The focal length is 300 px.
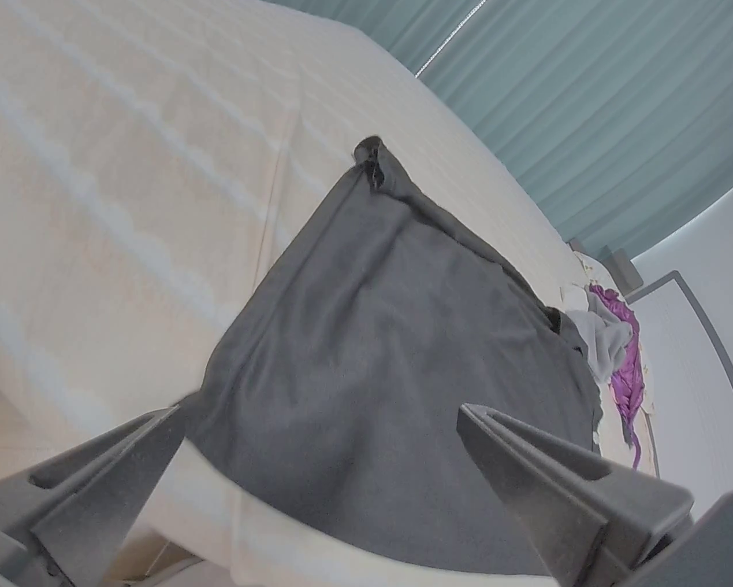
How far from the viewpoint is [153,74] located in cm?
17.2

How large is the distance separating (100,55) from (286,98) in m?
0.192

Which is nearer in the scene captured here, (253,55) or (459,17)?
(253,55)

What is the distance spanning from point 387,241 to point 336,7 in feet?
5.574

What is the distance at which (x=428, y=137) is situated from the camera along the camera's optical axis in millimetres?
569

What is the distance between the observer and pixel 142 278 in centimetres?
11.9

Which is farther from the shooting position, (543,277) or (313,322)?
(543,277)

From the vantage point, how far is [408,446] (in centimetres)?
17.1

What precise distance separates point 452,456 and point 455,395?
0.147 feet

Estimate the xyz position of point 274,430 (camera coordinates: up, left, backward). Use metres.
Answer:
(-0.065, 0.041, -0.129)

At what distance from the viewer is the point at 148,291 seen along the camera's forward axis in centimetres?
11.9

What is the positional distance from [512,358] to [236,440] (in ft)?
0.956

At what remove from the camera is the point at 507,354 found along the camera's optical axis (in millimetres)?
309

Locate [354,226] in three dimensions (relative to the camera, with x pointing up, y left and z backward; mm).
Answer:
(53, 9, -236)

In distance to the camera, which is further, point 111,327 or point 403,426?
point 403,426

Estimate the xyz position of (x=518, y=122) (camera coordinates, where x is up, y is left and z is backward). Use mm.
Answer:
(859, -816, -1346)

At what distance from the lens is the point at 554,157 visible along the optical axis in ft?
4.608

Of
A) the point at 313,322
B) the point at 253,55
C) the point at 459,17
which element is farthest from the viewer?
the point at 459,17

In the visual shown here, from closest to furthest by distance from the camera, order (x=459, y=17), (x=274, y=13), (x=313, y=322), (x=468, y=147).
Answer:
(x=313, y=322) → (x=274, y=13) → (x=468, y=147) → (x=459, y=17)

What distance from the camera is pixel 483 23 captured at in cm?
107.0

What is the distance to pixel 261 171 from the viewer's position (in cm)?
20.4

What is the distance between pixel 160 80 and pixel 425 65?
1549mm

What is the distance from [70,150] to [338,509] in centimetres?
24.3
